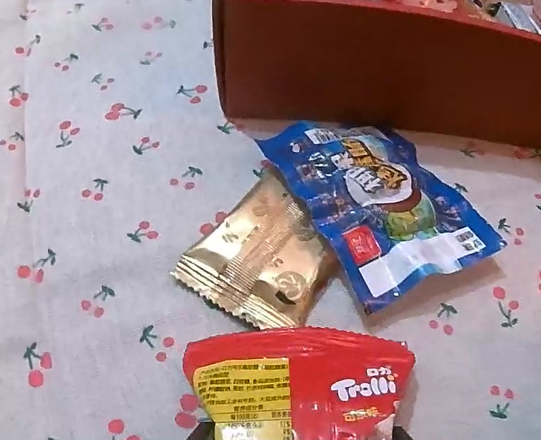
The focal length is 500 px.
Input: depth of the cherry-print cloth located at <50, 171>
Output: approx. 21.9 centimetres
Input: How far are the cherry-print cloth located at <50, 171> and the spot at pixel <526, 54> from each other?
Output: approx. 21.5 centimetres
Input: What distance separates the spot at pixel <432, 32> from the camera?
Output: approx. 18.6 centimetres
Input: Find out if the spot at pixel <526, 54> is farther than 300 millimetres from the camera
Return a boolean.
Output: false
